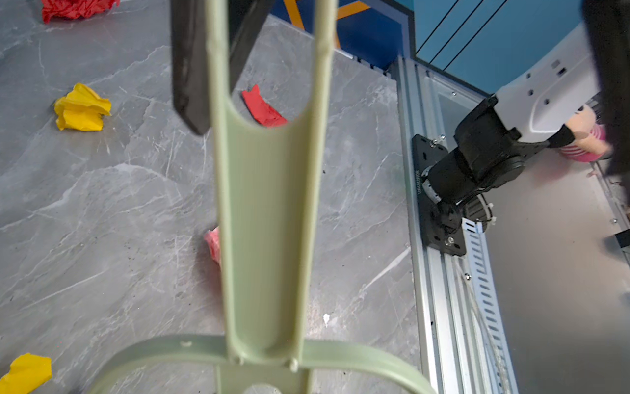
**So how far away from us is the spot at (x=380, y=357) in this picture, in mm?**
81 millimeters

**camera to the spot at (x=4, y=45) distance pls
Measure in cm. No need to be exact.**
32 centimeters

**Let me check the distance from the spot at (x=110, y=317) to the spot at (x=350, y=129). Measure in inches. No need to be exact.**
16 inches

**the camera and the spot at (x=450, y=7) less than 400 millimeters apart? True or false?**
false

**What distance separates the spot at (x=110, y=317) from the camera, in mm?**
250 millimeters

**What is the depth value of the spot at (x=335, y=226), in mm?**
422 millimeters

